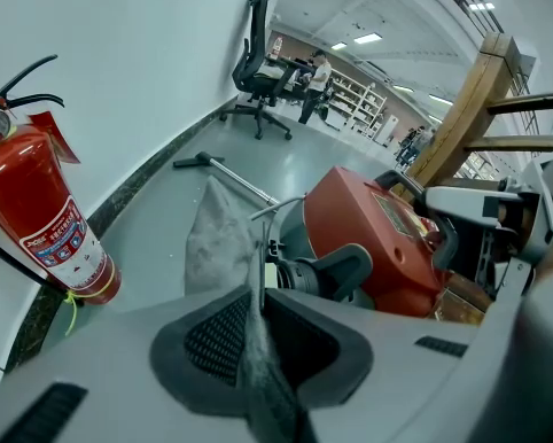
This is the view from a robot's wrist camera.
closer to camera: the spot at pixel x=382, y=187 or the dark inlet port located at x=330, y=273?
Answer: the dark inlet port located at x=330, y=273
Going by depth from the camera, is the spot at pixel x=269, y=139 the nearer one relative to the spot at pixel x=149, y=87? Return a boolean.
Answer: false
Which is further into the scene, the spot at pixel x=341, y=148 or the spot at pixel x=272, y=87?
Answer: the spot at pixel x=341, y=148
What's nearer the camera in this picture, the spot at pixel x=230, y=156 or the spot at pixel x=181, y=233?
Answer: the spot at pixel x=181, y=233
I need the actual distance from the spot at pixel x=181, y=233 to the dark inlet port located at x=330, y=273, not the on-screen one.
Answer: 20.6 inches
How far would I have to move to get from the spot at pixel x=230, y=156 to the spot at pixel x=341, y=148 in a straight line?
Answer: 73.4 inches
